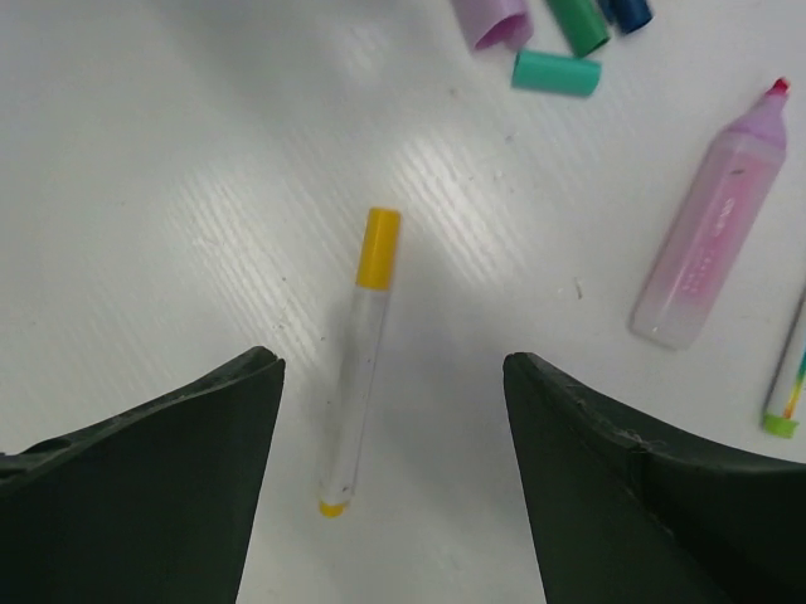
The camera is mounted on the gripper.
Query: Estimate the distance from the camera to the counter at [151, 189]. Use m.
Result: 0.195 m.
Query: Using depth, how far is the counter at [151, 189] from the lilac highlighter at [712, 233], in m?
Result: 0.212 m.
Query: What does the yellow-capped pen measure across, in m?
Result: 0.013 m.
